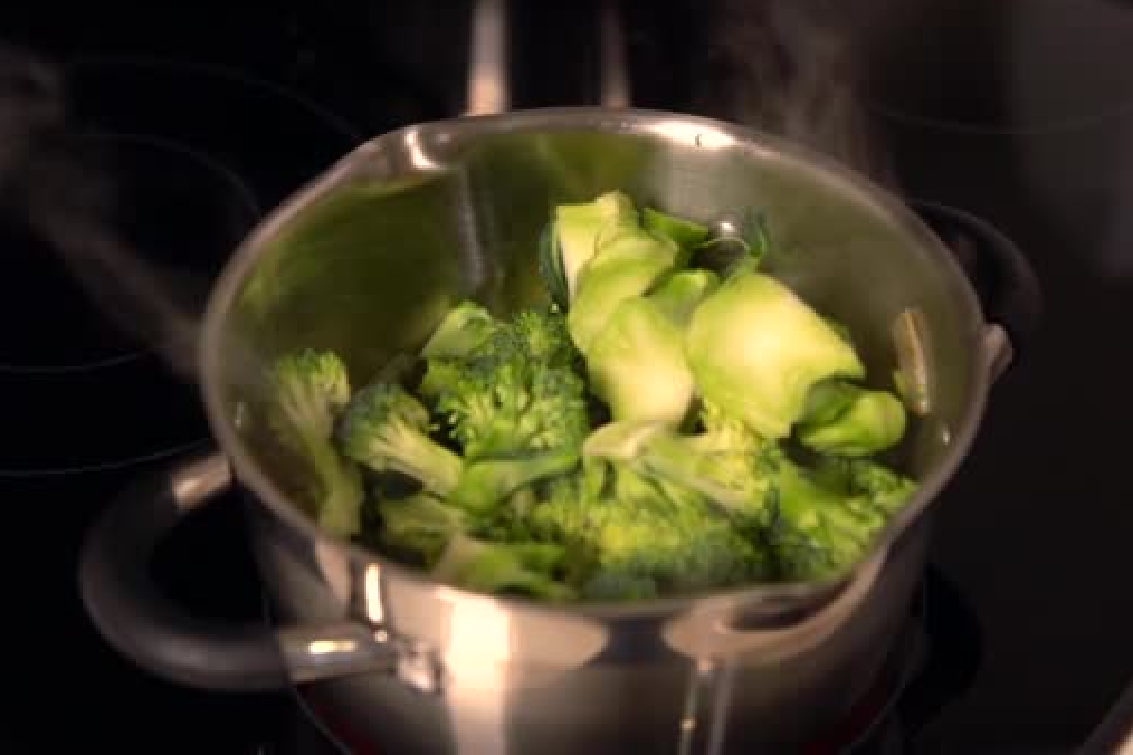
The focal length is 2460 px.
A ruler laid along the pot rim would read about 20.0 centimeters.
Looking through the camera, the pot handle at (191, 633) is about 57.8 centimeters away.
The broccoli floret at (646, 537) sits 60.8 centimeters from the camera.
